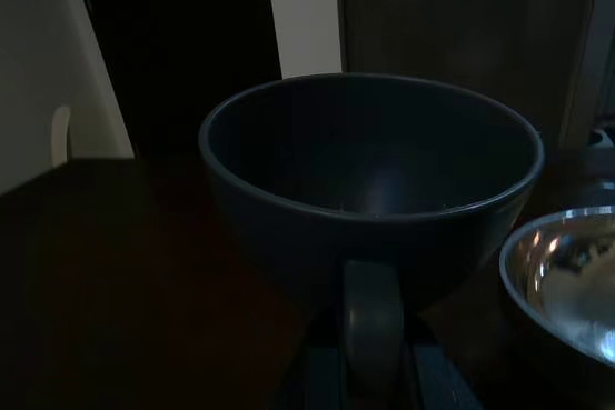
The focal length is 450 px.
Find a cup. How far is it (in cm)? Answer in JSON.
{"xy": [372, 183], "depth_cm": 19.4}
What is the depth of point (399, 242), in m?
0.096
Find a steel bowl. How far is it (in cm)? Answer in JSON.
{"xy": [594, 283], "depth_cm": 28.2}
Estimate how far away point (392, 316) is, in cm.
8.6
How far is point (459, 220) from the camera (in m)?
0.096
